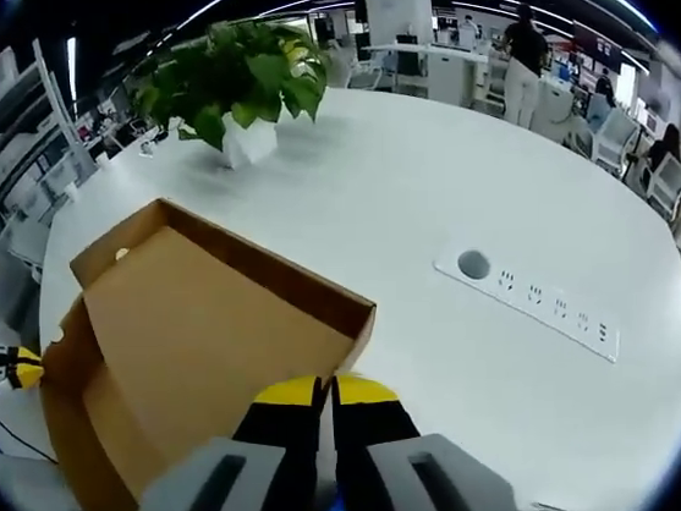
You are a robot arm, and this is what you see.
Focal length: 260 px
[request] which one closer to camera, pixel (196, 152) or pixel (322, 166)?
[reply] Depth-wise, of pixel (196, 152) and pixel (322, 166), the nearer is pixel (322, 166).
[request] Which is farther from the spot the photo was taken from, pixel (215, 155) or pixel (476, 88)?
[reply] Of pixel (215, 155) and pixel (476, 88), the one with the larger depth is pixel (476, 88).
[request] Estimate the camera's range to pixel (185, 175). I need it in centimeters. No need to be exact.
[reply] Seen from the camera, pixel (185, 175) lies at a depth of 51 centimeters.
[request] What depth would a depth sensor at the camera report for pixel (466, 168)? I need it in centimeters. No need to be exact.
[reply] The range from the camera to pixel (466, 168) is 40 centimeters.
